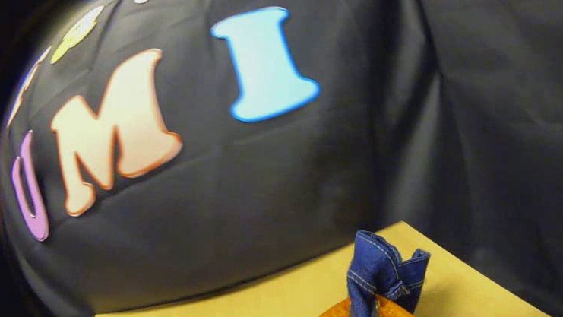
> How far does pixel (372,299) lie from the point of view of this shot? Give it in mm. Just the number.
111
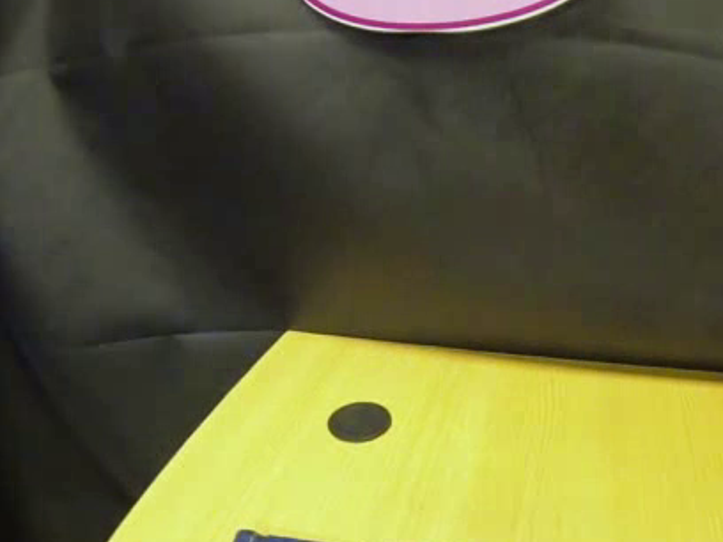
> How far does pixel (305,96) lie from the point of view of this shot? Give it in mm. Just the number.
457
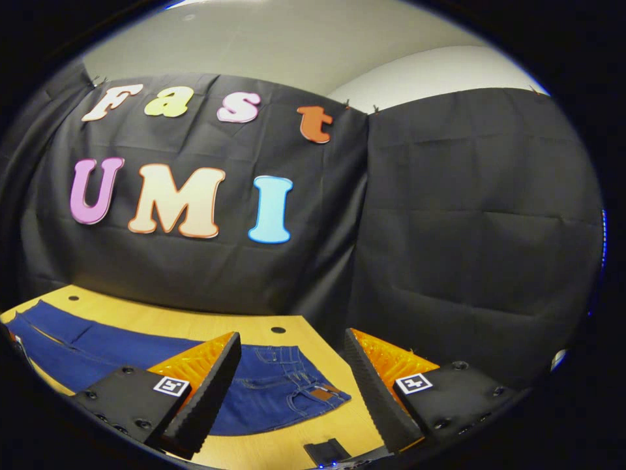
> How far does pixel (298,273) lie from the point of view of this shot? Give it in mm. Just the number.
884
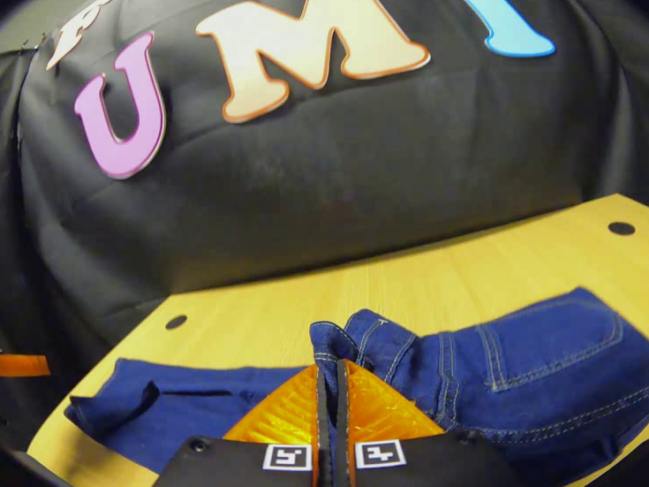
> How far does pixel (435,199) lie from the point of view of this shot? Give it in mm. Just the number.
602
